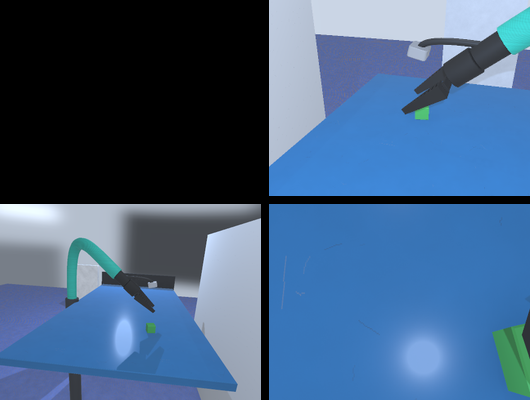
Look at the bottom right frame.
Operator: What depth would a depth sensor at the camera report for pixel (x=388, y=381) (inches)?
Robot: ~7 inches
Operator: How far from the camera would you say pixel (x=314, y=237) is (inches)?
Robot: ~8 inches
Operator: What distance separates pixel (x=505, y=235) from the camera (inches)?
Robot: ~8 inches
Operator: Please report the distance between the lens and pixel (x=473, y=266). Report lengths in inches.
Robot: ~8 inches
